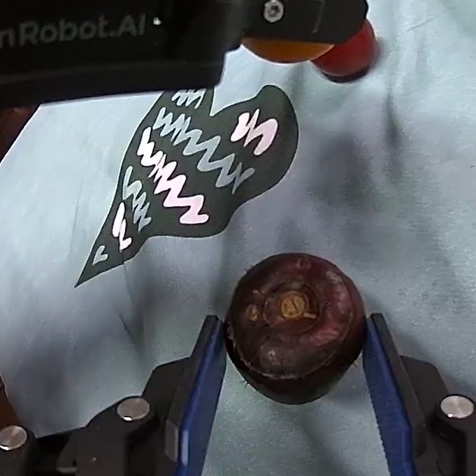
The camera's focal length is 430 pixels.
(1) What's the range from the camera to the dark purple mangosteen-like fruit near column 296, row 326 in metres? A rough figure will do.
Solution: 0.11 m
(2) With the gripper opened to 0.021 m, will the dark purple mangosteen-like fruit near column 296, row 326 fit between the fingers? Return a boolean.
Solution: False
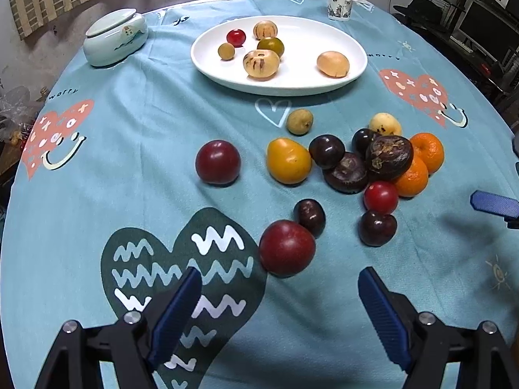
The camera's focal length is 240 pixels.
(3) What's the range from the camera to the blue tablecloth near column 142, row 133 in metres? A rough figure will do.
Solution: 0.23 m
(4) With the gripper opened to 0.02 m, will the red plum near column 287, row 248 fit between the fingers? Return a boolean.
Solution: False
